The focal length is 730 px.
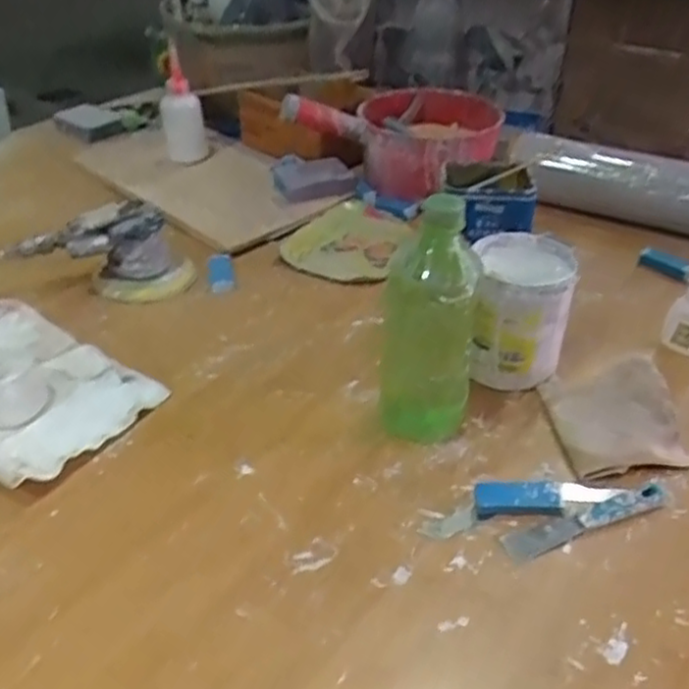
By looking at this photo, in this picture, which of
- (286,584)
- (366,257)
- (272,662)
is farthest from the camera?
(366,257)

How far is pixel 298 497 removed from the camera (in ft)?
1.926

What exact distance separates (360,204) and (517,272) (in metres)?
0.324

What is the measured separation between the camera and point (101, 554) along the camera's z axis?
535 mm

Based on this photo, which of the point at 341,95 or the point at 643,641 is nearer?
the point at 643,641

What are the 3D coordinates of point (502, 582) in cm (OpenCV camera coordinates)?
(11.4, 17.2, 52.5)

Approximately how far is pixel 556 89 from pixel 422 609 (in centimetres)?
81.6

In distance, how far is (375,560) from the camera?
0.543m

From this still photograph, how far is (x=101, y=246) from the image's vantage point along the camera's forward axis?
79.0 cm

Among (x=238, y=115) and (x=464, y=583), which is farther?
(x=238, y=115)

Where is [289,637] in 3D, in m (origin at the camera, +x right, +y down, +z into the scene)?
(-0.037, 0.196, 0.486)

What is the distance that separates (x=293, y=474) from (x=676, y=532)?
30.5cm

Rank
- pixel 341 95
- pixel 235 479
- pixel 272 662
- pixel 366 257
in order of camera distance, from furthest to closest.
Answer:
pixel 341 95 → pixel 366 257 → pixel 235 479 → pixel 272 662

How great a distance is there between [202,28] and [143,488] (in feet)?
2.676

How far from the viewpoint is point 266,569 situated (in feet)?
1.734

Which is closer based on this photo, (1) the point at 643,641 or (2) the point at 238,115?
(1) the point at 643,641

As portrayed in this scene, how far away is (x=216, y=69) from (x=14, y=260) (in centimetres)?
50.6

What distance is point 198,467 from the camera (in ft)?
2.000

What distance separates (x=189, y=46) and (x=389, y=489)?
827mm

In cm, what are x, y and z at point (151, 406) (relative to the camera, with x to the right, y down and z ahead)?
(-17.6, 5.7, 66.5)

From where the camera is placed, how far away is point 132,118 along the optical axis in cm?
120.6

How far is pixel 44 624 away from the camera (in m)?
0.491

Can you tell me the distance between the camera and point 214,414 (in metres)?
0.658
